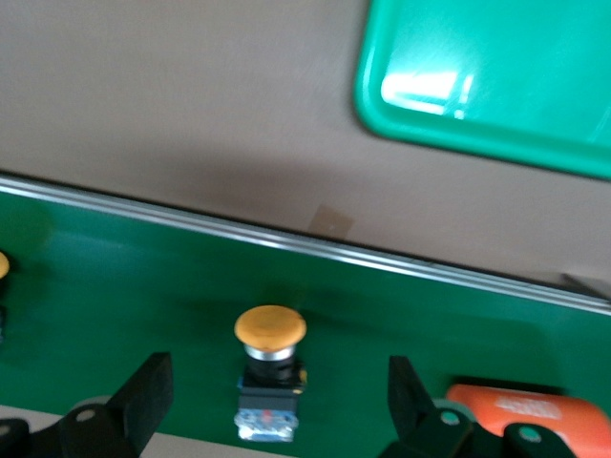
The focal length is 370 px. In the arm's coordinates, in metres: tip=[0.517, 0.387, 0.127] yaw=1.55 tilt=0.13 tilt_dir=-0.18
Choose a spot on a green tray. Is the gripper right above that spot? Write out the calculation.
Green tray: at (506, 81)
Where the gripper would land: (291, 303)
Offset right in the image: about 0.149 m
Offset up in the image: about 0.135 m
Image right, in the arm's axes = (cos(yaw), sin(yaw)) = (cos(1.55), sin(1.55)) = (0.021, 1.000)
Image up, in the arm's axes = (-sin(yaw), cos(yaw)) = (-1.000, 0.021)
Move = offset right * image right + offset up * image up = 0.149 * (0.021, 1.000) + 0.135 * (-1.000, 0.021) = (-0.132, 0.152) m
Goal = tip + move = (0.517, 0.387) + (-0.132, 0.152) = (0.385, 0.539) m
Length of the move = sqrt((-0.132)^2 + 0.152^2) = 0.201 m
Lined up (within 0.02 m)? 0.201 >= 0.02, so no
